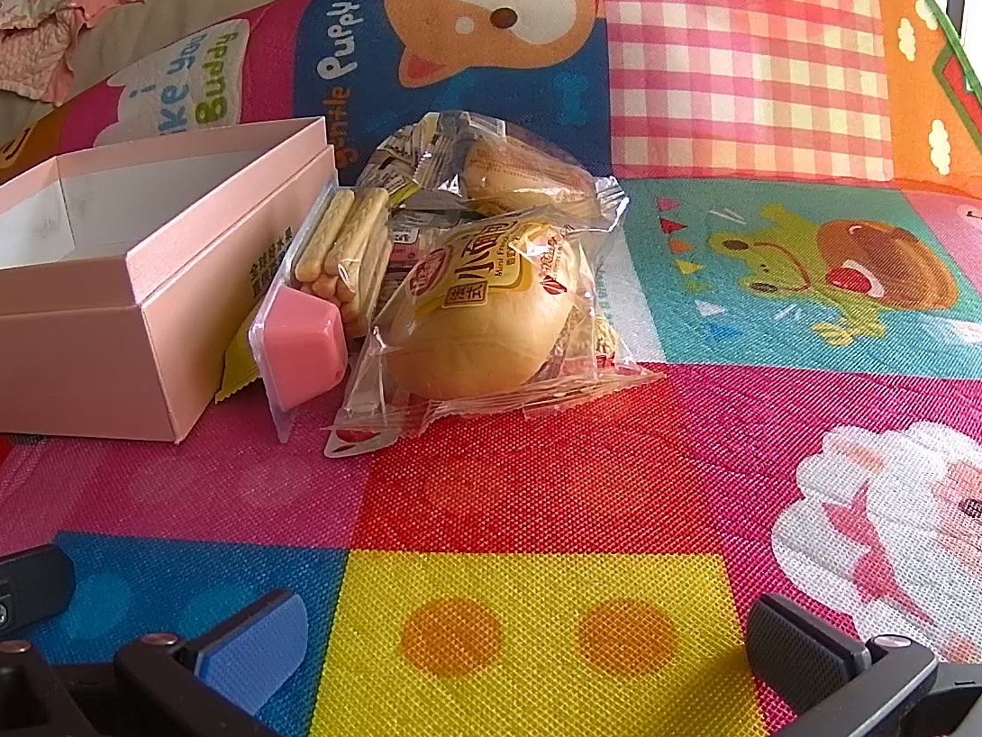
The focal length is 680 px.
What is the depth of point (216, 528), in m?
0.18
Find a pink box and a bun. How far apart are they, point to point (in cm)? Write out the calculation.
Pink box: pixel (103, 280), depth ~ 17.0 cm
Bun: pixel (473, 321), depth ~ 18.8 cm
Difference across the image ~ 11.3 cm
Depth difference = 18.8 - 17.0 = 1.8 cm
Total distance = sqrt(difference across the image**2 + depth difference**2) = sqrt(11.3**2 + 1.8**2) = 11.4 cm
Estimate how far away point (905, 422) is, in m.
0.22
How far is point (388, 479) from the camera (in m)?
0.20
